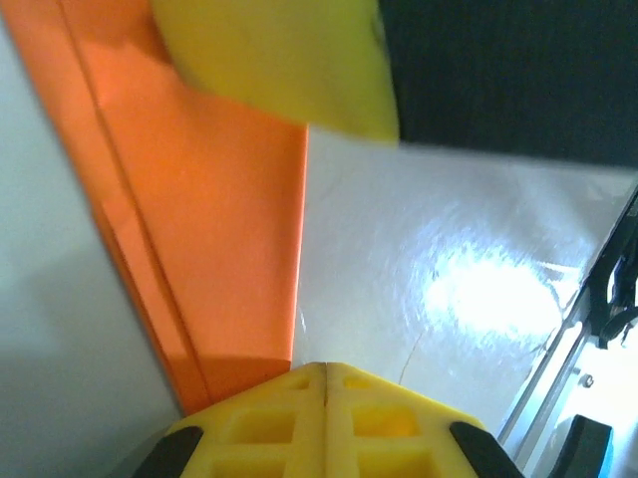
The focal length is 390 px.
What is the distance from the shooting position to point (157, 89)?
6.2cm

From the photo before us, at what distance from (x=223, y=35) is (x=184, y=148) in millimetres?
25

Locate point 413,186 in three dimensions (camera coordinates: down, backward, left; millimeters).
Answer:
(-15, -112, -27)

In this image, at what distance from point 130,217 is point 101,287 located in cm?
1.2

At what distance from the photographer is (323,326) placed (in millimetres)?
96

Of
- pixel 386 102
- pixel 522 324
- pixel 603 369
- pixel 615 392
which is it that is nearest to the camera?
pixel 386 102

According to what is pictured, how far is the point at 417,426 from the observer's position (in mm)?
65

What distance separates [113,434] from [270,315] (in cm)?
3.5

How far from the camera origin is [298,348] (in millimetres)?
91

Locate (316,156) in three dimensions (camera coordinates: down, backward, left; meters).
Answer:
(-0.018, -0.087, 0.001)

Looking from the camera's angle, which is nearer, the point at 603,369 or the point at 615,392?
the point at 603,369

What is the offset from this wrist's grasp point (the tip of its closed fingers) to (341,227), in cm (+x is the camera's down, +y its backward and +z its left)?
(-3.8, -0.2, -0.4)

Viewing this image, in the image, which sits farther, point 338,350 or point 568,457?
point 568,457

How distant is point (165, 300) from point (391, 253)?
0.06m

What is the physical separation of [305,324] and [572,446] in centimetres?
24.8

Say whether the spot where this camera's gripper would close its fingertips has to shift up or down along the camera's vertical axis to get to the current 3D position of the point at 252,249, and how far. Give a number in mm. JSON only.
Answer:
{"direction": "up", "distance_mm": 33}

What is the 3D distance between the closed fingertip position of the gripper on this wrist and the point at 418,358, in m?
0.04

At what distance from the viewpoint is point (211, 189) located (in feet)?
0.23

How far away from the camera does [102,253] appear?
0.06 m

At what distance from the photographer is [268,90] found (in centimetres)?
4.5

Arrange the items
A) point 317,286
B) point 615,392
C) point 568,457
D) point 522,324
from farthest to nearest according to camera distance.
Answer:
point 615,392 > point 568,457 > point 522,324 > point 317,286

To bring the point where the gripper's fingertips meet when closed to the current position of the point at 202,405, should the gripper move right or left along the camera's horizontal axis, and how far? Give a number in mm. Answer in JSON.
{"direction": "left", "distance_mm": 24}

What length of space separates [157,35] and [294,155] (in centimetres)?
3.3

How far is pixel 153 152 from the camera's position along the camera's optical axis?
6.3 centimetres

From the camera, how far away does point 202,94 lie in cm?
6.7

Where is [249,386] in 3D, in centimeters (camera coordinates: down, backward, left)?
(3.1, -8.2, 1.5)

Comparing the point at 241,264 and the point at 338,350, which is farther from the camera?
the point at 338,350
